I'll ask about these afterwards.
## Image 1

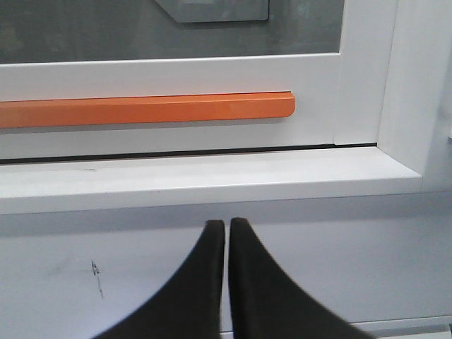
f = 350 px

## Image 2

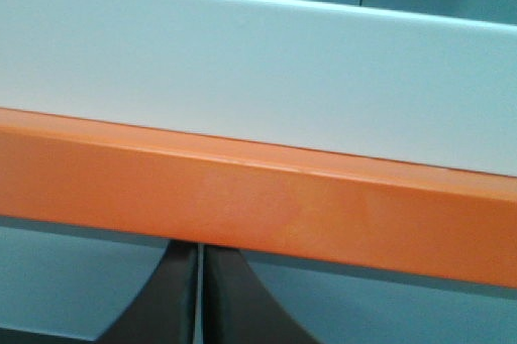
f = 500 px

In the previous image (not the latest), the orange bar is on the left.
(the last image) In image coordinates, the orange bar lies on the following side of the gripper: right.
